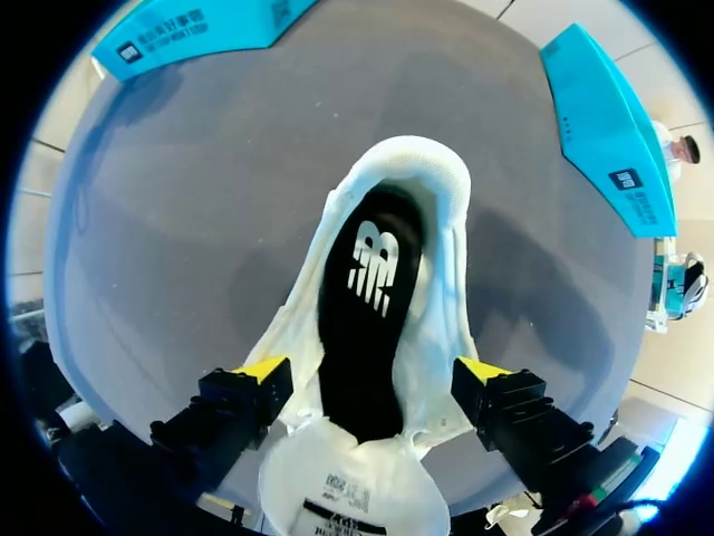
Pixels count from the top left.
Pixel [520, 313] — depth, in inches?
8.6 inches.
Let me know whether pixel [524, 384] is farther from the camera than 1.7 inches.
Yes.
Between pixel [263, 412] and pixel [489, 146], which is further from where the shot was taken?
Pixel [489, 146].
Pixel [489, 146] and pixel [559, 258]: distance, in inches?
6.3 inches.
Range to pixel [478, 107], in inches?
7.8 inches.
